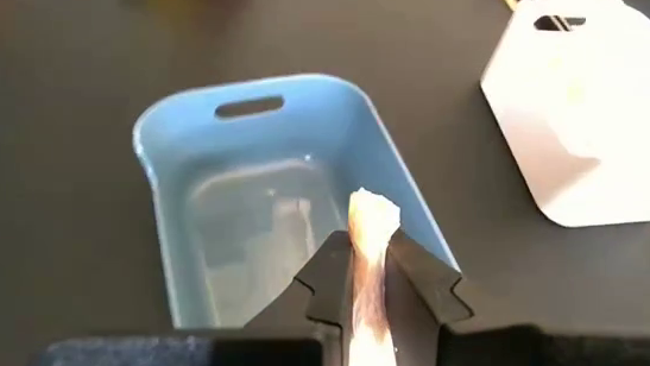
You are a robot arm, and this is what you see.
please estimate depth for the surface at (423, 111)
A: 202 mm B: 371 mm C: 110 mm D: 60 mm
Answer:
B
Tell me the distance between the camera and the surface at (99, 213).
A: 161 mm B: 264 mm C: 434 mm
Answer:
B
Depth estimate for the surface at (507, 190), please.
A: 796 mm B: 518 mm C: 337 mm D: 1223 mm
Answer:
C
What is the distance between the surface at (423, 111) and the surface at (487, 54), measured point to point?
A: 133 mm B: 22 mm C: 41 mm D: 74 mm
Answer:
A
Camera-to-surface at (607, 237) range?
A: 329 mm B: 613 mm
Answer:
A
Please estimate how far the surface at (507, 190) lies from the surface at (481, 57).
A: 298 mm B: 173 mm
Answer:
B
